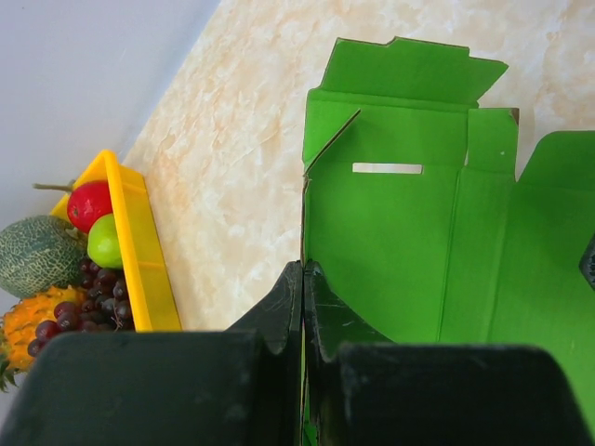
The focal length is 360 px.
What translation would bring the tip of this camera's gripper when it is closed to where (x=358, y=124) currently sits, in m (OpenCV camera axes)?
(0.030, -0.073, 0.048)

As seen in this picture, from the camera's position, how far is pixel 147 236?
0.462 metres

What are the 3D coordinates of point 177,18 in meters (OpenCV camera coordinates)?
(-0.181, -0.297, 0.520)

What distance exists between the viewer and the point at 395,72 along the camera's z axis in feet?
0.620

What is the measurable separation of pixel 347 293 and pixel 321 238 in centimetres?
3.1

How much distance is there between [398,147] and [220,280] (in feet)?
0.887

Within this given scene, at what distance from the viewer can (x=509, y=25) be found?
0.950 feet

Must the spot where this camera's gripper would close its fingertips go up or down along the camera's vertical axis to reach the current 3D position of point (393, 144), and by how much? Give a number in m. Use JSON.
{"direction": "up", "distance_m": 0.063}

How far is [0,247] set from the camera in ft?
1.515

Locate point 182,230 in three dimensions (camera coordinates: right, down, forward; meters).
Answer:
(-0.152, 0.009, 0.461)

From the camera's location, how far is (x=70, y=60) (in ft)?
1.533

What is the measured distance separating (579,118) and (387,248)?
0.585 feet

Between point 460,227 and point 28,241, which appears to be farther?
point 28,241

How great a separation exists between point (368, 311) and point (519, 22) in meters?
0.266

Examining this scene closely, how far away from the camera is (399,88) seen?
0.197m

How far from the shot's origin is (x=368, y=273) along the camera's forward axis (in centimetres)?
19.1

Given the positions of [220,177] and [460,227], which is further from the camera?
[220,177]

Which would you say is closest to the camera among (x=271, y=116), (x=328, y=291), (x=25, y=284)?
(x=328, y=291)

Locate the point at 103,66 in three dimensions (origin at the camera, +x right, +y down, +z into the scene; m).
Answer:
(-0.274, -0.217, 0.496)

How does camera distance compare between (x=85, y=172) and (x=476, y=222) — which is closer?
(x=476, y=222)

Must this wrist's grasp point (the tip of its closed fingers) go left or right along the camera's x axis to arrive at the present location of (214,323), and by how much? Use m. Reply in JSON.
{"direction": "left", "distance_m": 0.097}

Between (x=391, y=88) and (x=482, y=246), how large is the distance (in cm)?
10.2

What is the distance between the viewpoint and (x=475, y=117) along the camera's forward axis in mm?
207

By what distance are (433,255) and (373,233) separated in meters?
0.037

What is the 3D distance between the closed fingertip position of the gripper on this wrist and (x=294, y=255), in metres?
0.209

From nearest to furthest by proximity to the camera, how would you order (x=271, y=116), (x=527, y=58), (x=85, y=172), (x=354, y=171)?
1. (x=354, y=171)
2. (x=527, y=58)
3. (x=271, y=116)
4. (x=85, y=172)

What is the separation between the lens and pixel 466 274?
0.203m
